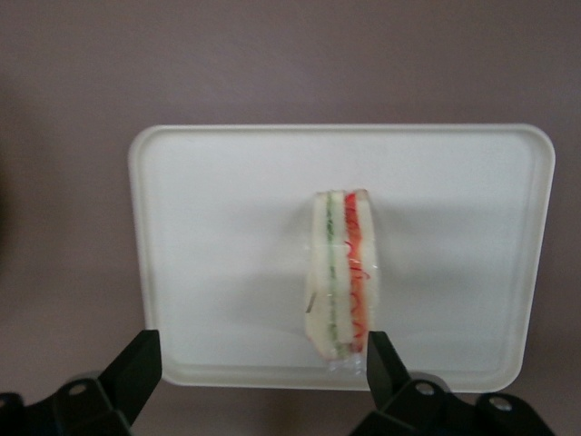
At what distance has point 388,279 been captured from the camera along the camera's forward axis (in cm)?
34.6

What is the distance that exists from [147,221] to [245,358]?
175 mm

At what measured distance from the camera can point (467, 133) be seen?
0.313m

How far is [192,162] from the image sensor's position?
1.081 feet

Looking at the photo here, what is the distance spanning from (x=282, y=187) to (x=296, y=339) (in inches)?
6.23

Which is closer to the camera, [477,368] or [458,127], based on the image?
[458,127]

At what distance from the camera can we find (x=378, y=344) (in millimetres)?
132

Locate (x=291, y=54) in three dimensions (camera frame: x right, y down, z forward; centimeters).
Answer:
(-0.1, -14.7, 30.7)

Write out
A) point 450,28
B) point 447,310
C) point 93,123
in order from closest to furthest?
point 450,28
point 93,123
point 447,310

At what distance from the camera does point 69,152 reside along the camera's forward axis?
13.17 inches

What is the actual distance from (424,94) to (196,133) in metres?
0.207

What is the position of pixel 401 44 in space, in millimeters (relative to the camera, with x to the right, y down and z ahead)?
(93, -153, 300)

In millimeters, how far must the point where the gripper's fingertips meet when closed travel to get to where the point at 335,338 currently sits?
116

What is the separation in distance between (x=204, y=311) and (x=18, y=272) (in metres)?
0.198

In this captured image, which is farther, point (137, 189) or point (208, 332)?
point (208, 332)

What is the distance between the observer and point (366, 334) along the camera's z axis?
0.862ft

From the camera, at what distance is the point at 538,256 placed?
33.3cm

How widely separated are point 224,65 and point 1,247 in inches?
11.54

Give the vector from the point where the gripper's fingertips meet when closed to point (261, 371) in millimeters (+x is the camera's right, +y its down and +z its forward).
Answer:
(-21, 106, 212)

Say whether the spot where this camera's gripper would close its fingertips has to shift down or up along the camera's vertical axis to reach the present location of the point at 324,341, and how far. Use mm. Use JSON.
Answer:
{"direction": "down", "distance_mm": 38}

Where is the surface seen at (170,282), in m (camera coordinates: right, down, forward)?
(-0.125, 0.061, 0.358)

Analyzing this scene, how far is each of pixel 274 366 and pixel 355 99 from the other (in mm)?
280

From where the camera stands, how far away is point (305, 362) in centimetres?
37.1

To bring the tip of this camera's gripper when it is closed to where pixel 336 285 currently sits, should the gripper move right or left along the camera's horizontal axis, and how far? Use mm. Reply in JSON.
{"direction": "right", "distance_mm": 47}

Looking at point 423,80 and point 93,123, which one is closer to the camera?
point 423,80

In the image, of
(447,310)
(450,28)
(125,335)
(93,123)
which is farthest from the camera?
(125,335)

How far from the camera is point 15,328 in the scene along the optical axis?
379 millimetres
